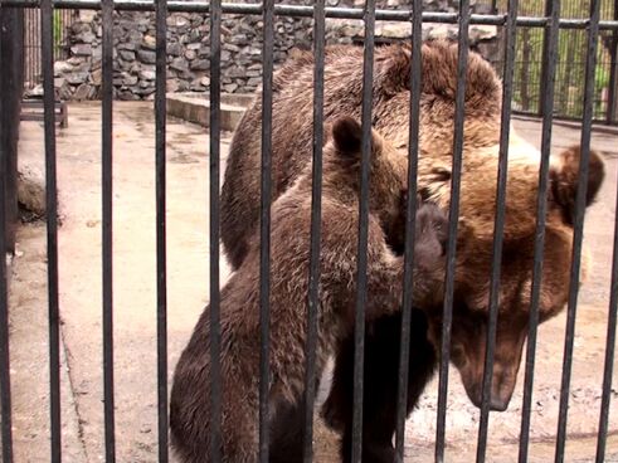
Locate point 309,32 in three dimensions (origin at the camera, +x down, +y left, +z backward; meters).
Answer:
(-4.59, 0.00, -21.13)

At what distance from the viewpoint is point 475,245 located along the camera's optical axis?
8.73 feet

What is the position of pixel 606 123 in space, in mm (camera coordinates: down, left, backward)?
(-1780, -4912, -15238)

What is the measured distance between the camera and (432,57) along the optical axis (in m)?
3.14

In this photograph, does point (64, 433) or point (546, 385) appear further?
point (546, 385)

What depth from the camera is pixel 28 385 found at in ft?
12.5

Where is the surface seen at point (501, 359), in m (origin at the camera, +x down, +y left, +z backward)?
(0.37, -0.56, -2.69)

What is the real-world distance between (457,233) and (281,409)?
1.14 meters

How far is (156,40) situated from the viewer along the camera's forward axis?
2072mm

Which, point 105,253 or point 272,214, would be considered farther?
point 272,214

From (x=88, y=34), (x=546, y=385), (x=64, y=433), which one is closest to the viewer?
(x=64, y=433)

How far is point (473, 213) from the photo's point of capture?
269 cm

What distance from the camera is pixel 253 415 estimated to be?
245 cm

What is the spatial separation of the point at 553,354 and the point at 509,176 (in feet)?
6.53

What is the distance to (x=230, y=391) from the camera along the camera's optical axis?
2.41 meters

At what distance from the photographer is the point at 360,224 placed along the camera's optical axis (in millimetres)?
2216

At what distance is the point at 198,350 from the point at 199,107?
1264cm

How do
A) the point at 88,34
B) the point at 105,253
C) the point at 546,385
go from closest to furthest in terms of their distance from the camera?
the point at 105,253 → the point at 546,385 → the point at 88,34

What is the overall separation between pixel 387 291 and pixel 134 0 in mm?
1034

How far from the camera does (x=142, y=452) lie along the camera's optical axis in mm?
3364

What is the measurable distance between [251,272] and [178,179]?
700 centimetres

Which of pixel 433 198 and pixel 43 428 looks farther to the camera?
pixel 43 428

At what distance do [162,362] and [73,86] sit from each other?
18641 mm
